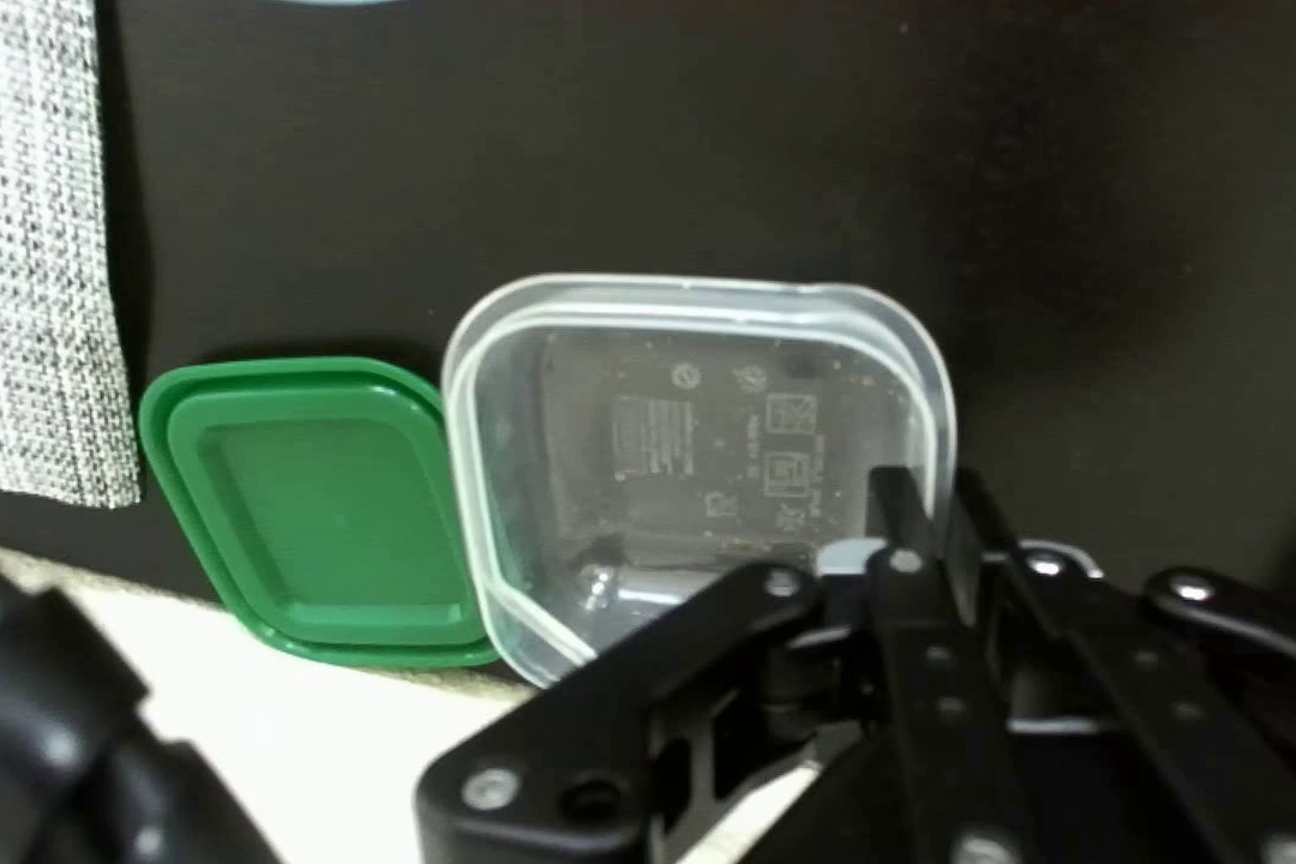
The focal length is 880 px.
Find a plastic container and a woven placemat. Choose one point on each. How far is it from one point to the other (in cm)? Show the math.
Plastic container: at (701, 466), depth ~ 19.1 cm
Woven placemat: at (47, 265), depth ~ 20.3 cm
Offset in the image plane ~ 15.8 cm
Depth offset = 20.3 - 19.1 = 1.2 cm
Total distance = sqrt(offset in the image plane**2 + depth offset**2) = sqrt(15.8**2 + 1.2**2) = 15.8 cm
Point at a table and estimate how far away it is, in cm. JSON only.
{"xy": [1126, 239], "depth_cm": 16.0}
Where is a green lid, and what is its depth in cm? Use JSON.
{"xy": [336, 517], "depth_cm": 22.2}
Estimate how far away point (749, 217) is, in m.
0.17
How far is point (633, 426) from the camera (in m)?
0.19
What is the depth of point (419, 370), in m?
0.20
